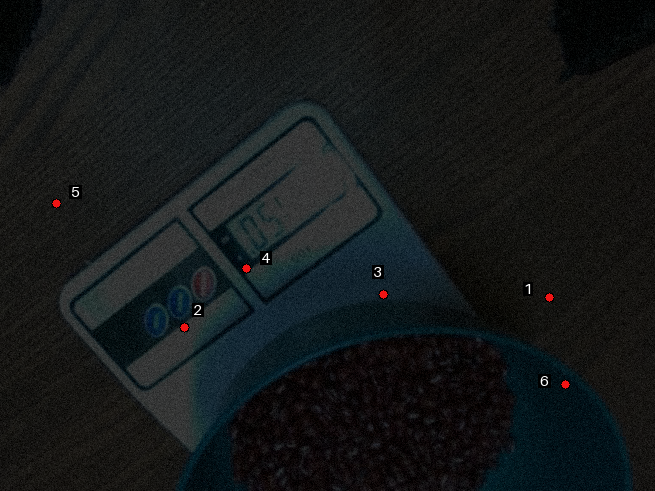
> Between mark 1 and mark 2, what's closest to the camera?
Mark 2
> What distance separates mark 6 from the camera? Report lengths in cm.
About 20.3 centimetres
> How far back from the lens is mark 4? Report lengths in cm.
About 24.8 centimetres
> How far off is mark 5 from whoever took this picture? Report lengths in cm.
About 24.6 centimetres
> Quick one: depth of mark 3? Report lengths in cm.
About 26.0 centimetres
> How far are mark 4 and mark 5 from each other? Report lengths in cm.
About 9.3 centimetres
